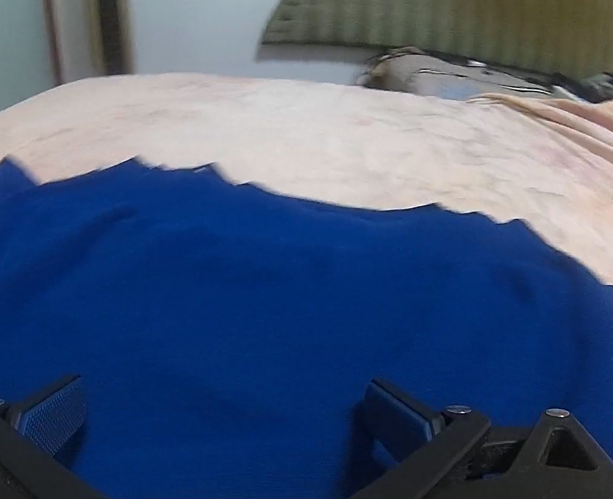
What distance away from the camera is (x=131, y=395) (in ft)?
0.549

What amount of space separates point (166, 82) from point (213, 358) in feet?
1.975

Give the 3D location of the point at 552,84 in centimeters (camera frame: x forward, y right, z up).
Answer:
(107.1, 70.3, 45.6)

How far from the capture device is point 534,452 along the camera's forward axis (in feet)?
0.245

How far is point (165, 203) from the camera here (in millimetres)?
296

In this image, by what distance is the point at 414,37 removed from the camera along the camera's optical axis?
1.308 metres

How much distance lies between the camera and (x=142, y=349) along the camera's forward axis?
185 mm

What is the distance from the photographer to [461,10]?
124.8cm

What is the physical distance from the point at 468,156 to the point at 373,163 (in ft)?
0.375

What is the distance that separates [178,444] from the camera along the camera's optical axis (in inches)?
6.02

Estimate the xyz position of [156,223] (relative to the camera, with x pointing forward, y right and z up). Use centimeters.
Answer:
(26.4, -9.0, 1.6)

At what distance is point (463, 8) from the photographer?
124.4 cm

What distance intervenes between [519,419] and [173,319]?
6.27 inches

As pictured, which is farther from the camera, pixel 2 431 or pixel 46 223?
pixel 46 223

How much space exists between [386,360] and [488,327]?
56 mm

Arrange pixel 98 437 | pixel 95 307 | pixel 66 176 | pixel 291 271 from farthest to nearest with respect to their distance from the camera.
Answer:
pixel 66 176
pixel 291 271
pixel 95 307
pixel 98 437

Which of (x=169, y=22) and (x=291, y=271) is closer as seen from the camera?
(x=291, y=271)

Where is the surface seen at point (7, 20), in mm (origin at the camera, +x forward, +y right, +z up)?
(1029, -873, 725)

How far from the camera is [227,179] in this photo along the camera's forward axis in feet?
1.123

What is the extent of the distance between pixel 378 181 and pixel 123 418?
10.89 inches

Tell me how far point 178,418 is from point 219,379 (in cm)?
2.4

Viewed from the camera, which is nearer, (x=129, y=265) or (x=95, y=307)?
(x=95, y=307)

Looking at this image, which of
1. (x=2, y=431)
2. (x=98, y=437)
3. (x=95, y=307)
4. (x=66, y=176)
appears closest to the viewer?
(x=2, y=431)
